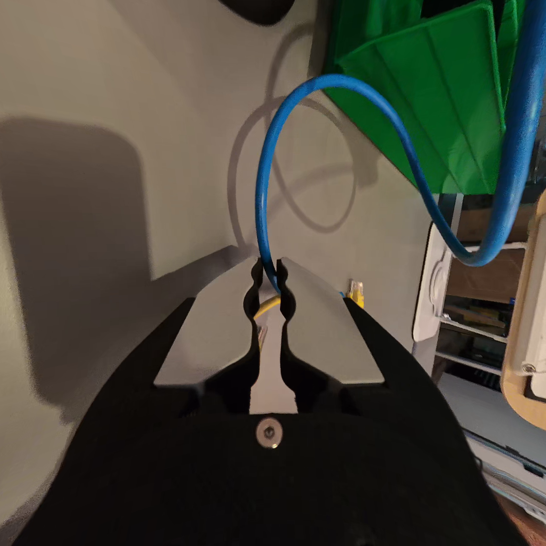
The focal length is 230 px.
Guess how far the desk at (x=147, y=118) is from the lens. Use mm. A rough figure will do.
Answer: 111
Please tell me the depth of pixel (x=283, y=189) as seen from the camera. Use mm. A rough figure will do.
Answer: 172
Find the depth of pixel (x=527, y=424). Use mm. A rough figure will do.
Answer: 3030
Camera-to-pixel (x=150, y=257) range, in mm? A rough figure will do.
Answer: 119
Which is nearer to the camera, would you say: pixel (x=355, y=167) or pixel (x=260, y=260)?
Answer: pixel (x=260, y=260)
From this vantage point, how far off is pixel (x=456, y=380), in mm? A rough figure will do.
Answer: 3849
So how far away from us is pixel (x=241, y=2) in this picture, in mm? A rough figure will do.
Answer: 128
